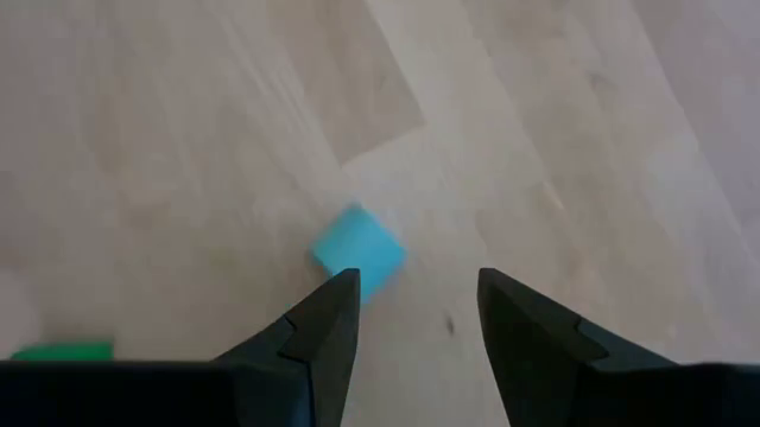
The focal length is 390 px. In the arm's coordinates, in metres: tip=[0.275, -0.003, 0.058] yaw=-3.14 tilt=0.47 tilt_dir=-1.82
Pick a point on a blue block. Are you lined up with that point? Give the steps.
Blue block: pixel (360, 252)
Spot straight below the gripper: (388, 271)
Gap right in the image: about -0.012 m
Gap up in the image: about 0.008 m
Image right, in the arm's axes = (cos(yaw), sin(yaw)) = (cos(-3.14), sin(-3.14)) = (-1.000, -0.002)
Image up, in the arm's axes = (-sin(yaw), cos(yaw)) = (0.002, -1.000)
Move = gap right * image right + gap up * image up = -0.012 * (-1.000, -0.002) + 0.008 * (0.002, -1.000) = (0.012, -0.008) m
Target = tip + move = (0.275, -0.003) + (0.012, -0.008) = (0.287, -0.011) m
Length of the move = sqrt(0.012^2 + (-0.008)^2) = 0.014 m
Lined up (within 0.02 m)? 0.014 < 0.02, so yes
